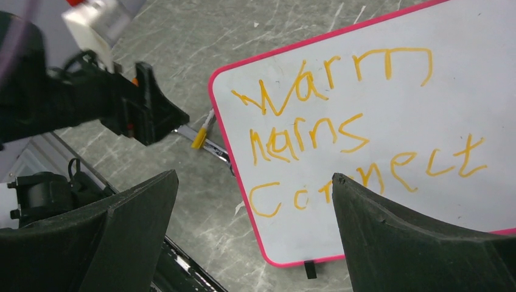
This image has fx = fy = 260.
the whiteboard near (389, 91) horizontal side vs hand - Right.
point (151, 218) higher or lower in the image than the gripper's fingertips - Lower.
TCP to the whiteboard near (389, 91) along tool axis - 15.0 centimetres.
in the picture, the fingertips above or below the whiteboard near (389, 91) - Below.
